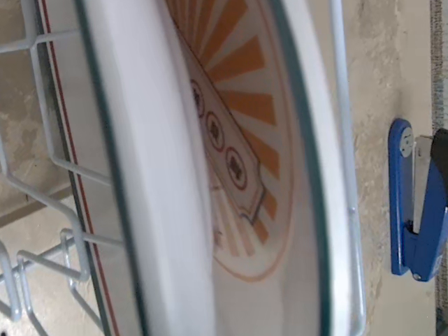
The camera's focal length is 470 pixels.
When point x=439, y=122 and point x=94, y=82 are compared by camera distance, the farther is point x=439, y=122.
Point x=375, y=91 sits 0.493 meters from the camera.
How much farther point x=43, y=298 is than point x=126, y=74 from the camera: 0.184 meters.
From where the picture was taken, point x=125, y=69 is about 0.064 meters away.
